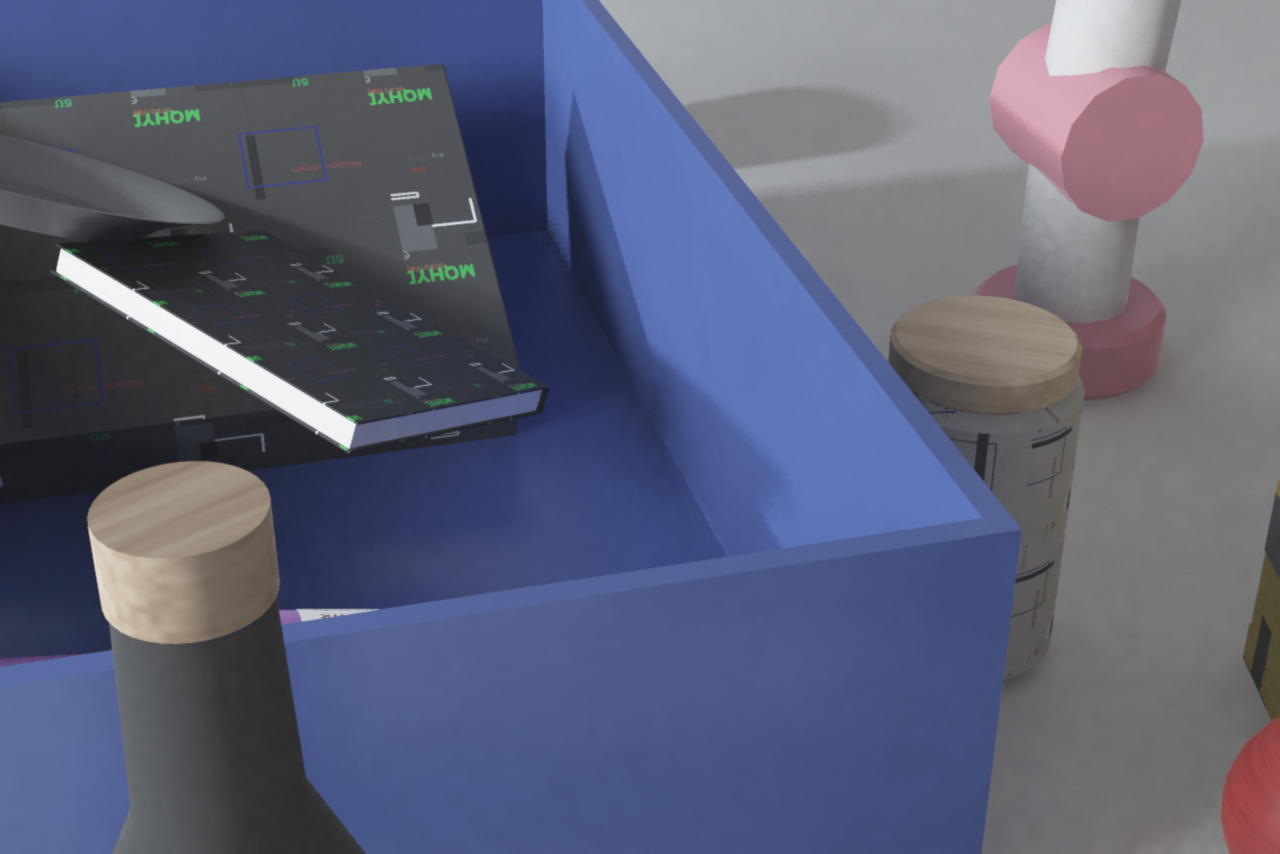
### Judge whether the book at (302,336) lies more than 20 in away from the camera.
Yes

### distance from the spot at (1091,312) to the book at (302,336) in inches?
~15.7 in

### From this vantage point, how far off is the spot at (543,232) in inches?
~44.5 in

